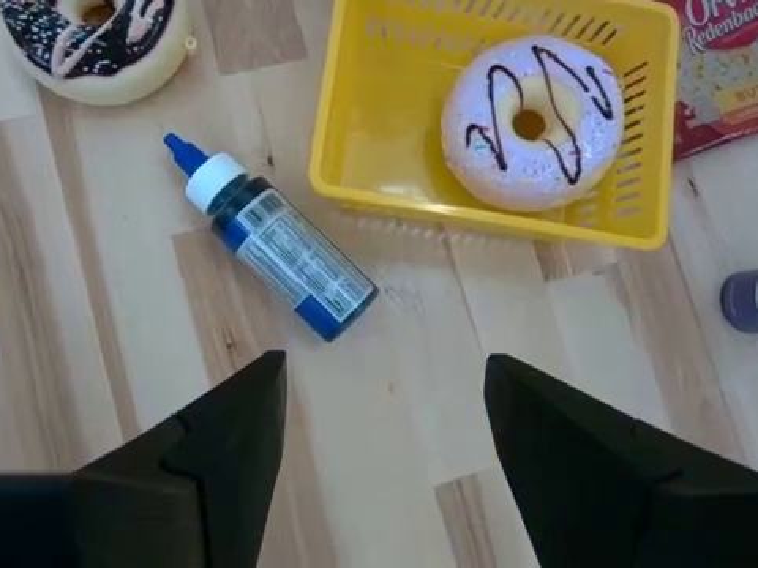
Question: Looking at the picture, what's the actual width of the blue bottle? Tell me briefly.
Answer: The true width of the blue bottle is 33 mm.

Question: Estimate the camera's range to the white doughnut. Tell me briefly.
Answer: The z-distance from the camera to the white doughnut is 245 mm.

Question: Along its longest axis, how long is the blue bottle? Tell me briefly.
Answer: The actual length of the blue bottle is close to 121 mm.

